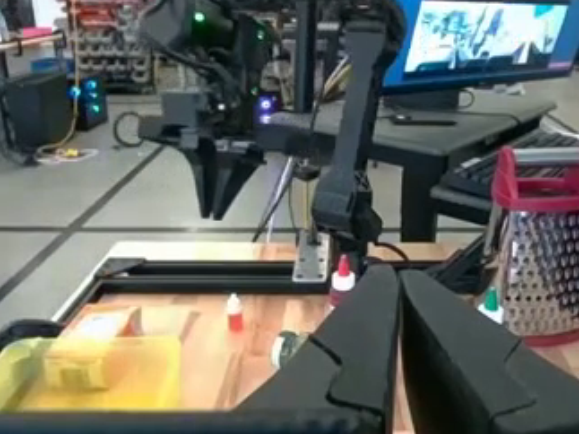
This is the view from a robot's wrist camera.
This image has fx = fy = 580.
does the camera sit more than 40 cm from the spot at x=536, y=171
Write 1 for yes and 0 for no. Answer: 1
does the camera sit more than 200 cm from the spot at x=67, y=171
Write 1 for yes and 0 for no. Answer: 1
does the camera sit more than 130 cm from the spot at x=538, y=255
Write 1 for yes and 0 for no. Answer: 0
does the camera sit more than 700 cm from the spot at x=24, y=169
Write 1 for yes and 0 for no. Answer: 0
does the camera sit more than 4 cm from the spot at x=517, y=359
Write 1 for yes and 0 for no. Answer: 1
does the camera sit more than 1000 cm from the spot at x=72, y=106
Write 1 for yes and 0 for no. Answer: 0
